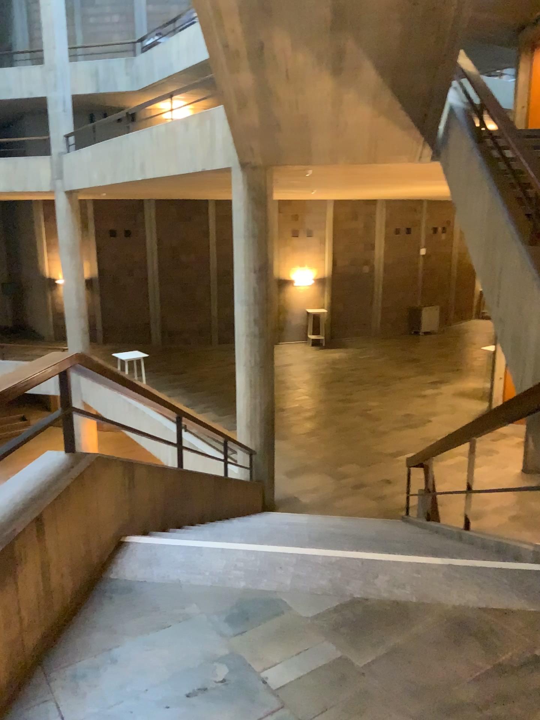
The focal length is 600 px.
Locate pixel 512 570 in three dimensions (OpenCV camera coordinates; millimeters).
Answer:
(1057, 952, 2596)

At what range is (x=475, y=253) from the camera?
4332 mm

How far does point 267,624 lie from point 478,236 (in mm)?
3165

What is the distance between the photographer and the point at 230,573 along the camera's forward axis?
2.57m

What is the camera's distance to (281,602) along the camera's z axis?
238 centimetres

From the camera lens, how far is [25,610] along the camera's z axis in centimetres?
197

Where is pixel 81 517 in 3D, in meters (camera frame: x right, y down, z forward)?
(-0.76, 0.67, 2.42)

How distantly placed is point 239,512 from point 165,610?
8.03 ft

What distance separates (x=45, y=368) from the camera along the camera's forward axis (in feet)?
7.82

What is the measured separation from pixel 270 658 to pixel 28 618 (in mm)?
829

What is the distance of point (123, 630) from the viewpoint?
2211mm

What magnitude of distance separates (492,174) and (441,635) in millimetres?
3420

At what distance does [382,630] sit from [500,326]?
278cm

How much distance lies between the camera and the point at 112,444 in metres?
3.19

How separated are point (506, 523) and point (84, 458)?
230 cm

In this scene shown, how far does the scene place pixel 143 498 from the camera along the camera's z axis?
318 centimetres

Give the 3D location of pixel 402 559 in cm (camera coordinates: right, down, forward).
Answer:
(60, 94, 269)

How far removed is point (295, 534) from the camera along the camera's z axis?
3699 mm
